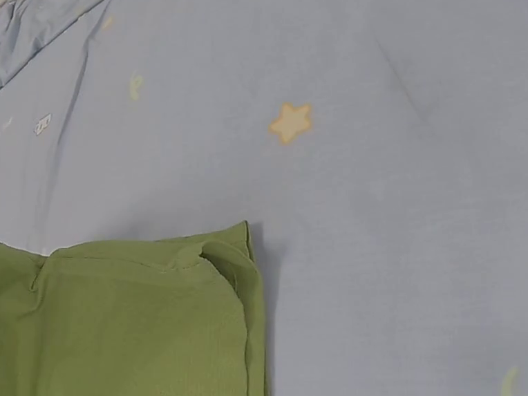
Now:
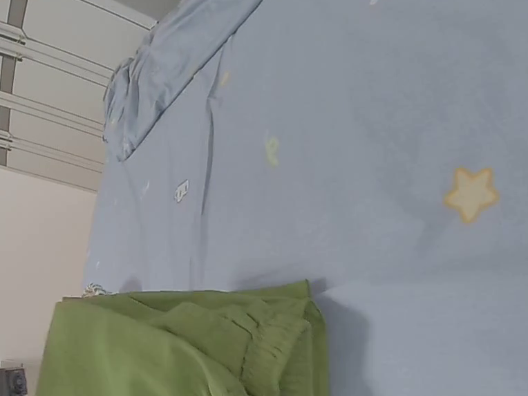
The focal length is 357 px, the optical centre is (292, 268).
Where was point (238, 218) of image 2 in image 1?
[92, 147]
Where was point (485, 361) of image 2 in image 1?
[285, 251]
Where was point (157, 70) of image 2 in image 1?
[43, 7]
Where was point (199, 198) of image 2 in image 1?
[58, 129]
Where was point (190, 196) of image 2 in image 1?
[50, 129]
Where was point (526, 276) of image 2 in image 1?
[324, 182]
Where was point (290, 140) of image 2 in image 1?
[153, 78]
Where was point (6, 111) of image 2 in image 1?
out of view
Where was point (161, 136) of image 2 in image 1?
[32, 74]
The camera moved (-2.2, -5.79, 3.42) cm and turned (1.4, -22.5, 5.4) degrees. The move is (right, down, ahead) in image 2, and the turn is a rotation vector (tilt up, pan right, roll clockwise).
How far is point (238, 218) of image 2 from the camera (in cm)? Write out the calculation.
In image 1: (92, 147)
Lens distortion: too large to triangulate
Depth ≈ 39.1 cm
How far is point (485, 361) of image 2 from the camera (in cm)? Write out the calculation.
In image 1: (285, 251)
Lens distortion: too large to triangulate
Depth ≈ 17.1 cm
